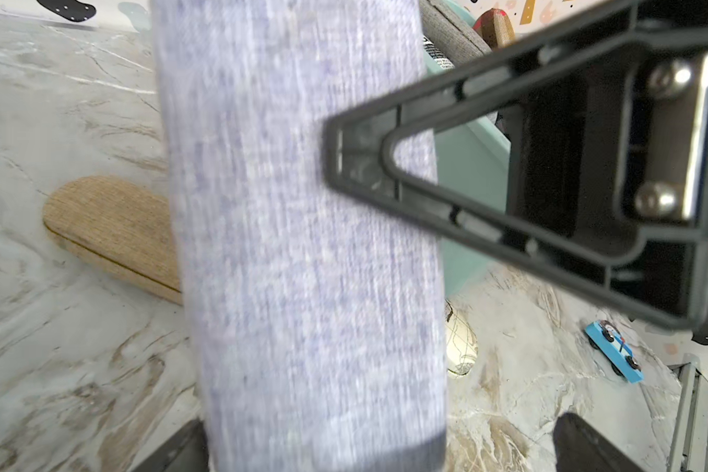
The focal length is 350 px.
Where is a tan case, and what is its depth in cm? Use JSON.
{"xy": [113, 229], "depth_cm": 23.3}
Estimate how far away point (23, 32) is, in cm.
33.6
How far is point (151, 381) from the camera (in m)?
0.221
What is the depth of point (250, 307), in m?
0.077
